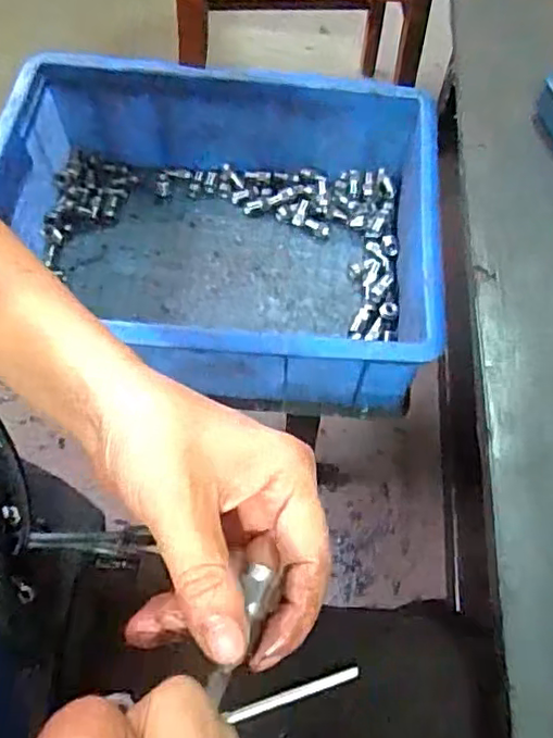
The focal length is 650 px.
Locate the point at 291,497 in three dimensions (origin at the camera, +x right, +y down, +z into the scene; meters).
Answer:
(0.006, 0.047, 0.246)

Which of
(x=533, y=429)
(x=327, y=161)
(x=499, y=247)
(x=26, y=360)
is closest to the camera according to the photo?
(x=26, y=360)

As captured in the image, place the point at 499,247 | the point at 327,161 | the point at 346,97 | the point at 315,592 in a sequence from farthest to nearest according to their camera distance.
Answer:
1. the point at 327,161
2. the point at 346,97
3. the point at 499,247
4. the point at 315,592

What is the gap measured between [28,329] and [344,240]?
1.515 ft

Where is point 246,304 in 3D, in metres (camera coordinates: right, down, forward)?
(-0.031, -0.066, 0.661)

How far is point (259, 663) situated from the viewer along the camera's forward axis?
0.762ft

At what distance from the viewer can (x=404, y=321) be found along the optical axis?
0.584 m

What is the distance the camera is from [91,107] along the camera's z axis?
668 millimetres

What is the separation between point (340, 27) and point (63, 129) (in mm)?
945

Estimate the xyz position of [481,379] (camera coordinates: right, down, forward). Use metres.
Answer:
(0.124, 0.006, 0.387)

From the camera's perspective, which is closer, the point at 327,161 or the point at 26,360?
the point at 26,360

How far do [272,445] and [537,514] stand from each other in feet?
0.585

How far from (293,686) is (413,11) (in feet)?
2.923

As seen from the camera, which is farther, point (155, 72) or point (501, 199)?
point (155, 72)

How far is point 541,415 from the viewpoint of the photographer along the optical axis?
375 millimetres

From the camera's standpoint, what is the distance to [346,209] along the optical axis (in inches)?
27.37

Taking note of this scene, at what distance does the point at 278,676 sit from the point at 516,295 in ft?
0.888

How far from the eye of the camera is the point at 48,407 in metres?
0.296

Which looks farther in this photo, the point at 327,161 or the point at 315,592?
the point at 327,161

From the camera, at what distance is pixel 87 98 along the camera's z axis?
2.164 feet

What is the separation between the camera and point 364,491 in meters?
0.958

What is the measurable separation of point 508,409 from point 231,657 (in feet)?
0.742

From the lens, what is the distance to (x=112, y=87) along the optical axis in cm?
64.3
